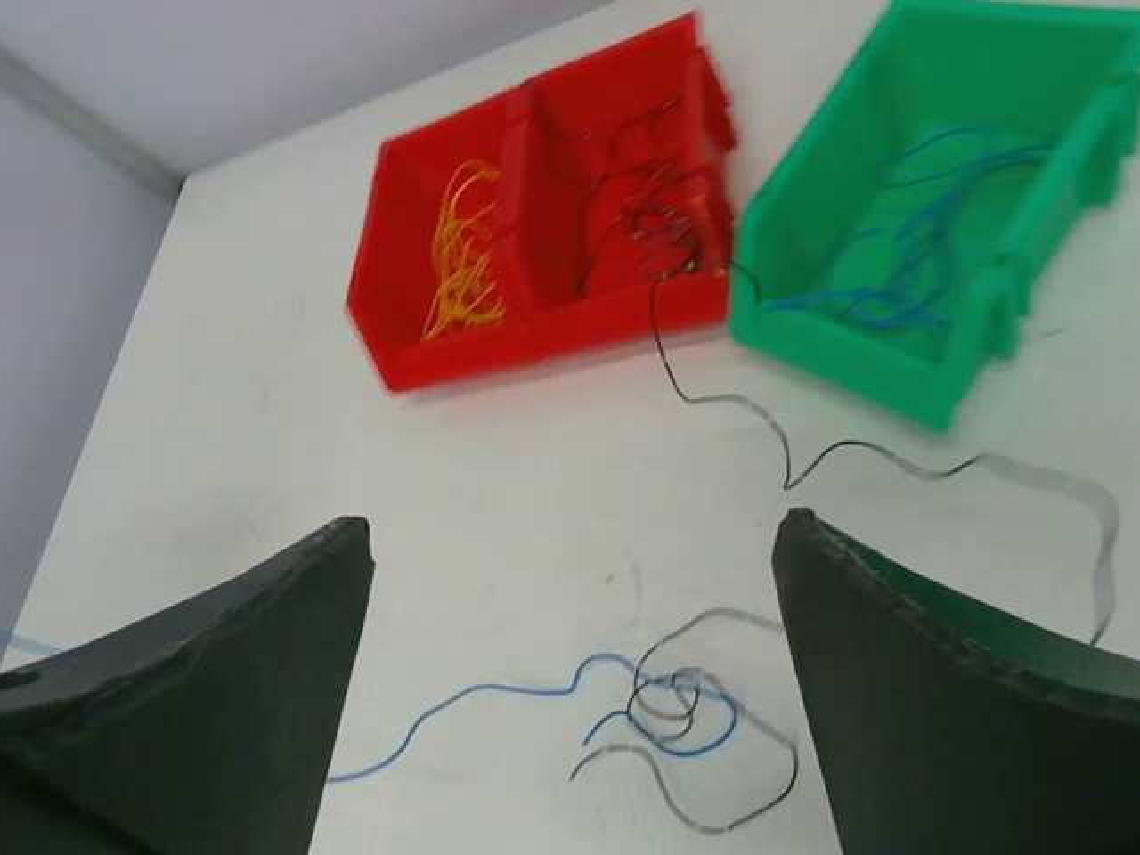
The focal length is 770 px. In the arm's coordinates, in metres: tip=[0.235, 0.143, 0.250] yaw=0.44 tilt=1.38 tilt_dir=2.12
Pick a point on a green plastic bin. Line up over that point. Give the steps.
Green plastic bin: at (978, 79)
Where the gripper would land: (841, 691)
Error right in the picture ≈ 0.118 m
Error up in the picture ≈ 0.275 m
Picture right, in the arm's axes = (cos(yaw), sin(yaw)) = (cos(0.44), sin(0.44)) = (0.905, 0.426)
Picture up, in the arm's axes = (-sin(yaw), cos(yaw)) = (-0.426, 0.905)
Move = error right · picture right + error up · picture up = 0.118 · (0.905, 0.426) + 0.275 · (-0.426, 0.905) = (-0.010, 0.299) m
New position = tip + move = (0.235, 0.143) + (-0.010, 0.299) = (0.225, 0.442) m
Distance to move = √((-0.010)² + 0.299²) = 0.299 m
Lined up to begin with (within 0.02 m)? 0.299 ≥ 0.02, so no
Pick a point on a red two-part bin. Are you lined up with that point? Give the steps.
Red two-part bin: at (606, 138)
Where the gripper would land: (841, 691)
Error right in the picture ≈ -0.090 m
Error up in the picture ≈ 0.351 m
Picture right, in the arm's axes = (cos(yaw), sin(yaw)) = (cos(0.44), sin(0.44)) = (0.905, 0.426)
Picture up, in the arm's axes = (-sin(yaw), cos(yaw)) = (-0.426, 0.905)
Move = error right · picture right + error up · picture up = -0.090 · (0.905, 0.426) + 0.351 · (-0.426, 0.905) = (-0.231, 0.279) m
New position = tip + move = (0.235, 0.143) + (-0.231, 0.279) = (0.004, 0.422) m
Distance to move = √((-0.231)² + 0.279²) = 0.362 m
Lined up (within 0.02 m)? 0.362 ≥ 0.02, so no
